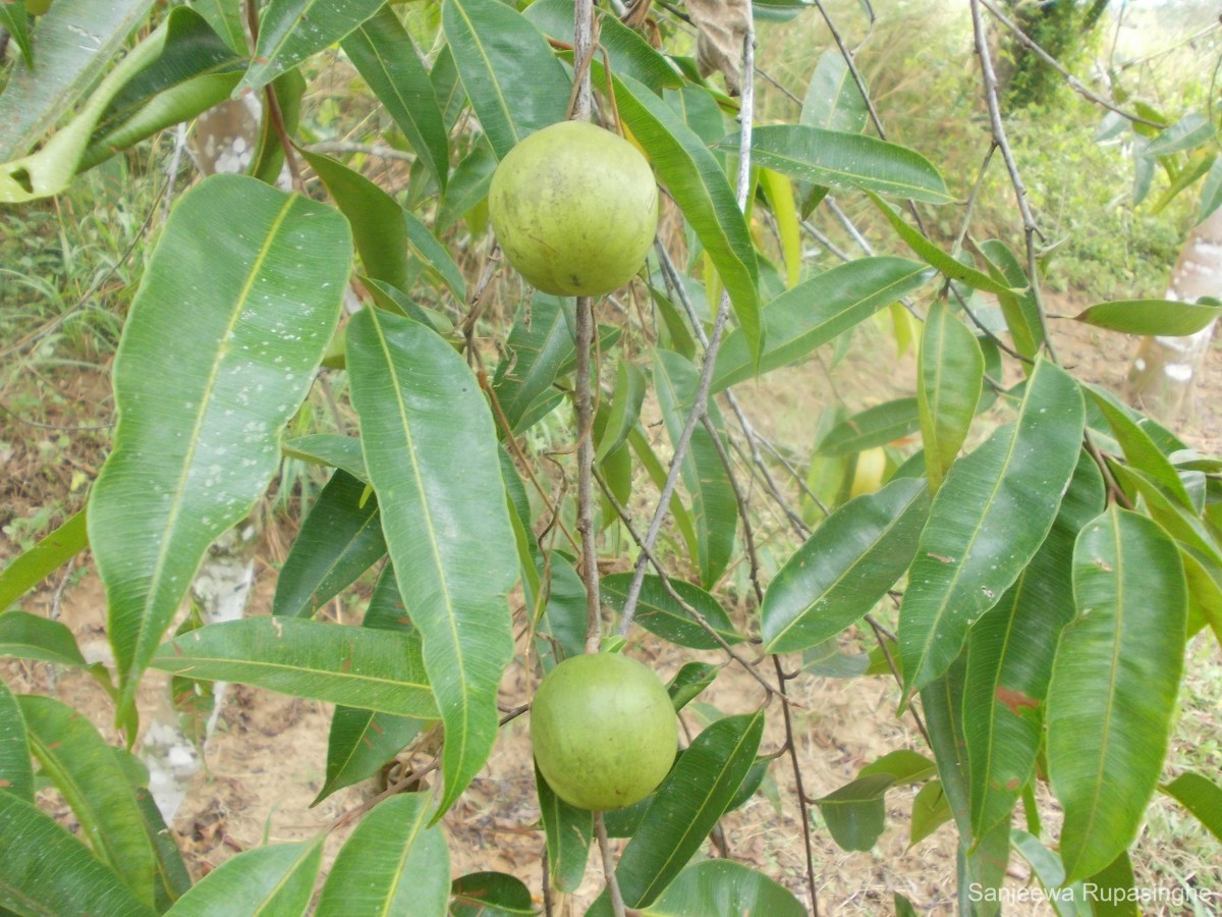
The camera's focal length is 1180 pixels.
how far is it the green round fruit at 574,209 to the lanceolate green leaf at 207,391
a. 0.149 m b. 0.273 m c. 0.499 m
a
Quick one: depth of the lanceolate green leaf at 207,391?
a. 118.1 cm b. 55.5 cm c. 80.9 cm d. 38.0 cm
d
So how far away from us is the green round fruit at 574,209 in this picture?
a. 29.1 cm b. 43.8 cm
b
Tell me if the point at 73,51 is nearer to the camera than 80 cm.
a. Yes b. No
a
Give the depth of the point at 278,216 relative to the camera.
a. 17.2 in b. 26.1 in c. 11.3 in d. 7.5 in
a
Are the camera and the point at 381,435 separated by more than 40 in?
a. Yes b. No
b
